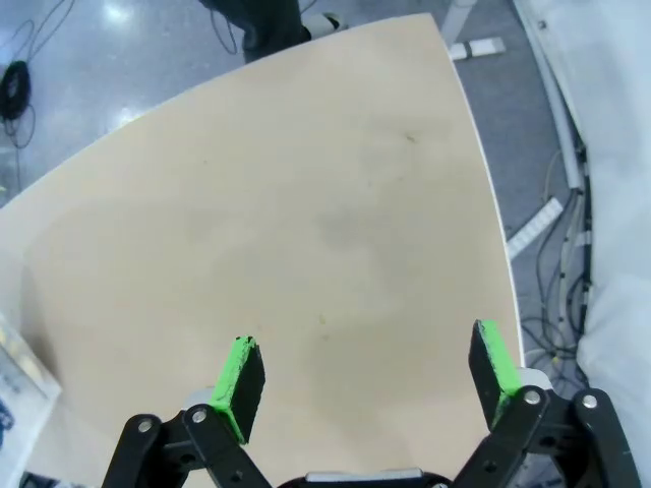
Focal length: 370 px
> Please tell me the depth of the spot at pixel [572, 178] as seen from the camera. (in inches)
Its depth is about 45 inches.
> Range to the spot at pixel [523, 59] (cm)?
About 114 centimeters from the camera.
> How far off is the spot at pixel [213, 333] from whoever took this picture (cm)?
Estimated at 40 centimeters.
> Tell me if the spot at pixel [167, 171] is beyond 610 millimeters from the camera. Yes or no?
No.
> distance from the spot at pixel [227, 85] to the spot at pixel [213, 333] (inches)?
My estimate is 11 inches.
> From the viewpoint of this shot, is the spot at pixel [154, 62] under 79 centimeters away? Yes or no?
No.
